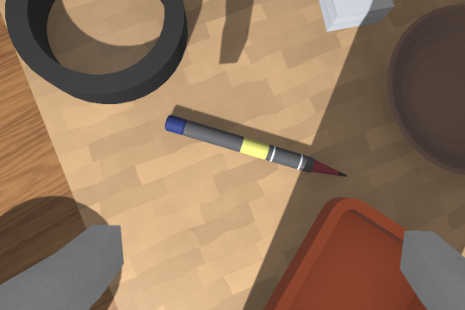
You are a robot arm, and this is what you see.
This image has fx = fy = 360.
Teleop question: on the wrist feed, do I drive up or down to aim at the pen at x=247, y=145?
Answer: up
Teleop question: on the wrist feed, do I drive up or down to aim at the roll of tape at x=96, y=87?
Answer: up
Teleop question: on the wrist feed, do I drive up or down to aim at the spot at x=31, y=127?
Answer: up
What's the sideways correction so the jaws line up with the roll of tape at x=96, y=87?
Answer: left 9.5 centimetres
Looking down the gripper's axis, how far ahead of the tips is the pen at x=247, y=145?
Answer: 10.7 centimetres
